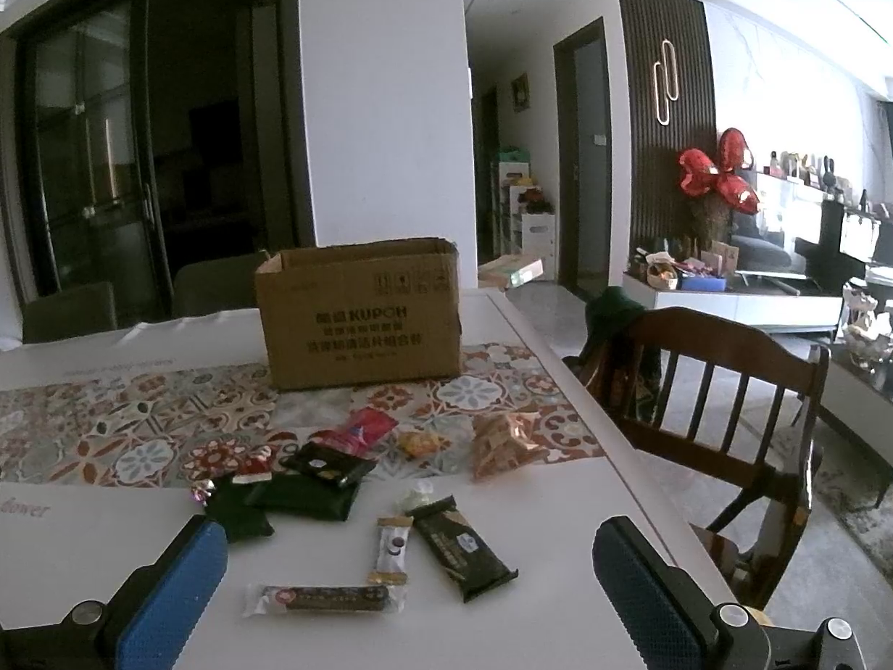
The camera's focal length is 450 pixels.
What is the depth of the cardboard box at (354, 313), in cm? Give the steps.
Physical size ≈ 22.6 cm
Edge pixels: (262, 321), (458, 305)
Size in pixels = √((458 − 262)² + (321 − 305)²) = 197 px
Distance from the camera = focal length × physical size / size in pixels = 450 × 22.6 / 197 = 51.6 cm
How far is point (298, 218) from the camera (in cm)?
151.4
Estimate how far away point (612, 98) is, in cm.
214.6
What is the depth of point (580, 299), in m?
3.27
